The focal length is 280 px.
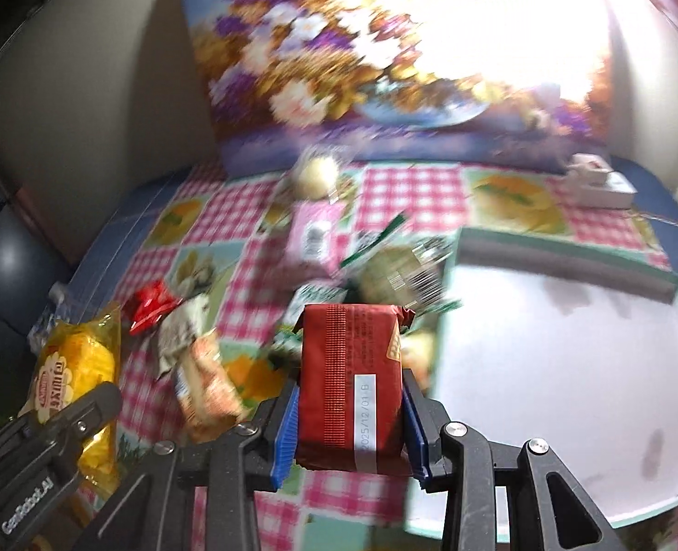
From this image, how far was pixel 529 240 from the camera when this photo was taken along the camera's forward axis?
205 millimetres

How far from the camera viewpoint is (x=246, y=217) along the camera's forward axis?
351mm

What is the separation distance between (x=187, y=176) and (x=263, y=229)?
0.343 m

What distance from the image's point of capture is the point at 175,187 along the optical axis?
0.499 meters

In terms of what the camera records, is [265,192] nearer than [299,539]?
No

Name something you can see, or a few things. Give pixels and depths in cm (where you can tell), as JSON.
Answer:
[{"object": "orange packet", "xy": [207, 386], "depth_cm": 17.6}, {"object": "white box", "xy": [600, 178]}, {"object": "red wrapper", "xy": [152, 304], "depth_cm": 25.1}, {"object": "pink packet", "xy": [315, 234], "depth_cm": 24.8}, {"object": "dark red snack packet", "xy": [350, 386], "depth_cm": 9.6}]

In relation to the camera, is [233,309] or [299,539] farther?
[233,309]

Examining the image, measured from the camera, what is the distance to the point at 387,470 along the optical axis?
86 millimetres

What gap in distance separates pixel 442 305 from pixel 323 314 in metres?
0.100

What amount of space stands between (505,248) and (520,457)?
0.664 feet

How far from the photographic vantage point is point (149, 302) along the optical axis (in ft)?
0.821

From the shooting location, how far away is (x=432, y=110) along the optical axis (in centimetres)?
29.8

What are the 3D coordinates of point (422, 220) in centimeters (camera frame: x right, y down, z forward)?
(8.5, -5.7, 27.8)

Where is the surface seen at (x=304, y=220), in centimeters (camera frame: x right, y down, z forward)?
(-3.2, -5.2, 26.0)

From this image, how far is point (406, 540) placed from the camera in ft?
0.382

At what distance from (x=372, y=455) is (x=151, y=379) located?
26.3 centimetres

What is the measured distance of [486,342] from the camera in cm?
18.7

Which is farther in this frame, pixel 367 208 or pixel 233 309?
pixel 367 208
